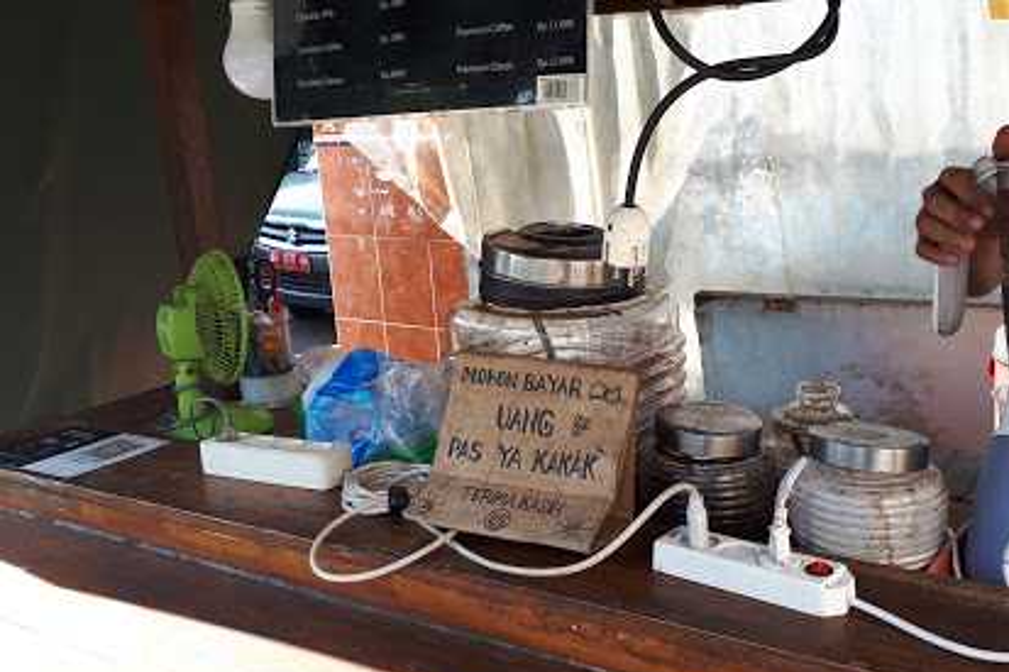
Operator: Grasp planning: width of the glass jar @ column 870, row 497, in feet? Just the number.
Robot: 0.4
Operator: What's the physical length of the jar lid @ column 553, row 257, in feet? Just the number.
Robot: 0.5
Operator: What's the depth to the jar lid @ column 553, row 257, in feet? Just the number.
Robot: 4.7
